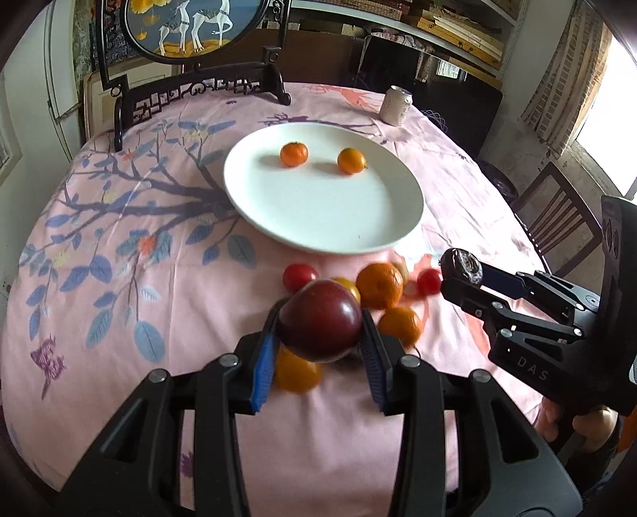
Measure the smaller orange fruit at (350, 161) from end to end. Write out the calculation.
Physical size ≈ 3.8 cm
Endpoints: (342, 150), (359, 172)
Size in the image = √((359 - 342)² + (172 - 150)²) = 28 px
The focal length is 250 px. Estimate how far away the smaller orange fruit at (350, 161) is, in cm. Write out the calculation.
Depth = focal length × physical size / size in the image = 250 × 3.8 / 28 = 33.9 cm
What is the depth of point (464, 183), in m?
0.40
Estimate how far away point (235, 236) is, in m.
0.25
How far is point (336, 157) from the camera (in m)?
0.35
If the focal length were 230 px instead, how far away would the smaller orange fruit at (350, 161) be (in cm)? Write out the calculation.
Depth = focal length × physical size / size in the image = 230 × 3.8 / 28 = 31.2 cm
